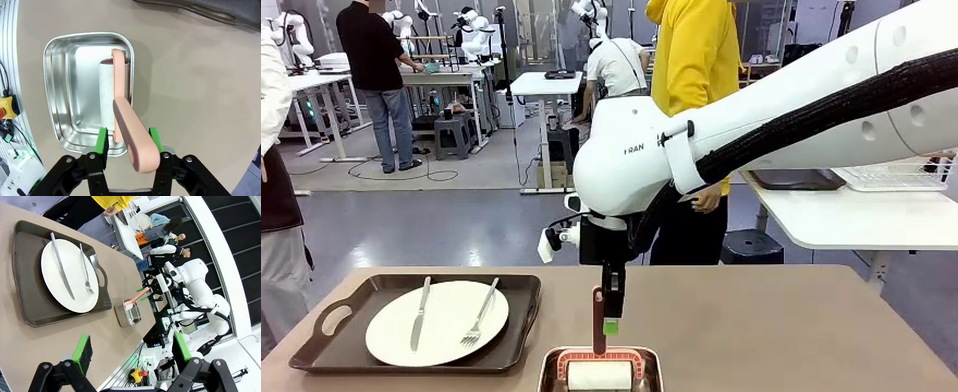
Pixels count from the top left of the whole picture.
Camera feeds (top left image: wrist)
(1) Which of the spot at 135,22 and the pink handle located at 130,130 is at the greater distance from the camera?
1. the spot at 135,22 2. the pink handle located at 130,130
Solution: 1
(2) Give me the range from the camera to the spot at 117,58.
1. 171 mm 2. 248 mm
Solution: 1
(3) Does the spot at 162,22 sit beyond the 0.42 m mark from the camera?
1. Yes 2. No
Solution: 2
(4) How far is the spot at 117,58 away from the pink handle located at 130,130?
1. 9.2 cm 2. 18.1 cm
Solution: 1
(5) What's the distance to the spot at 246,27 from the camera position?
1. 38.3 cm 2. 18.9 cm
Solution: 2
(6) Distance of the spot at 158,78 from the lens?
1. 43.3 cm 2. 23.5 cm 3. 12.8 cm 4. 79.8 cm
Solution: 2
